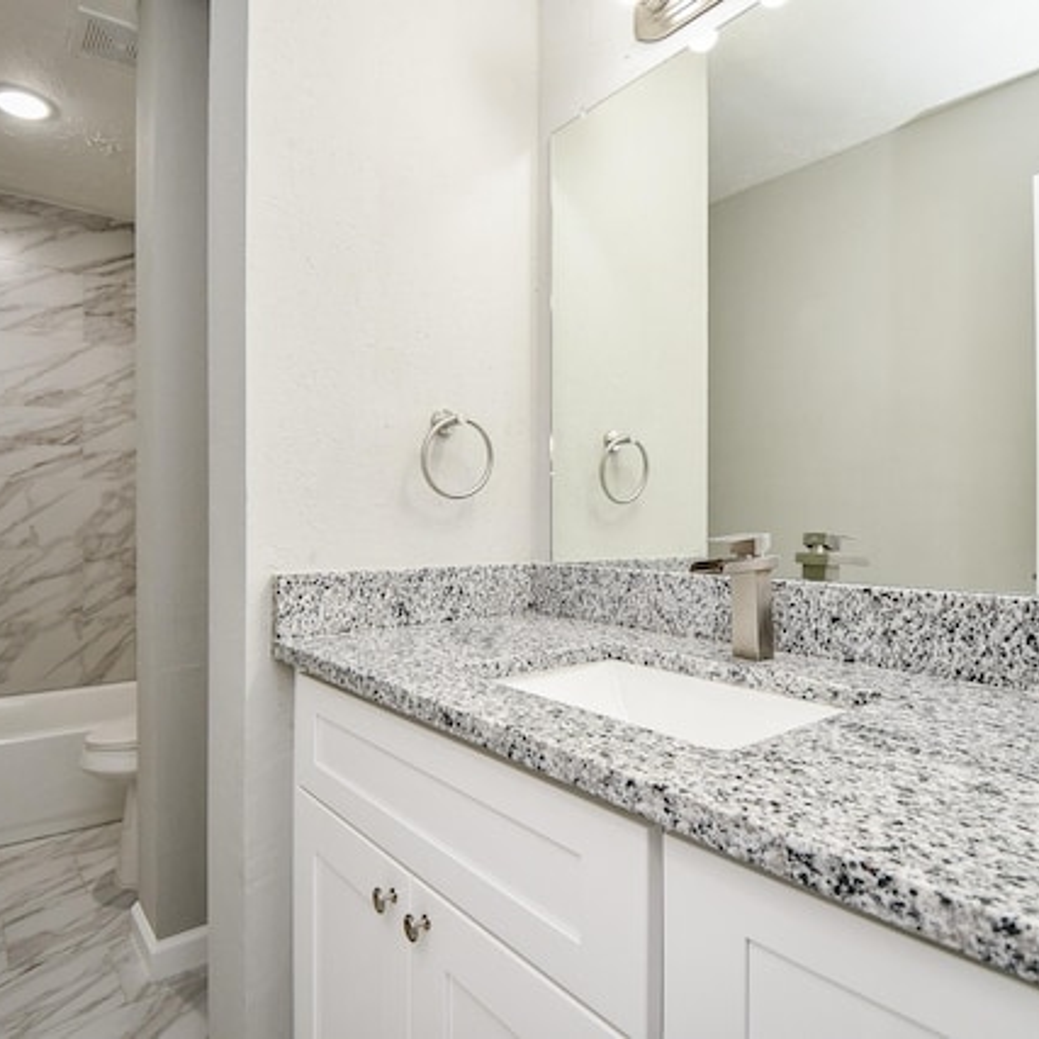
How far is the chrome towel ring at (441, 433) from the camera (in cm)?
144.0
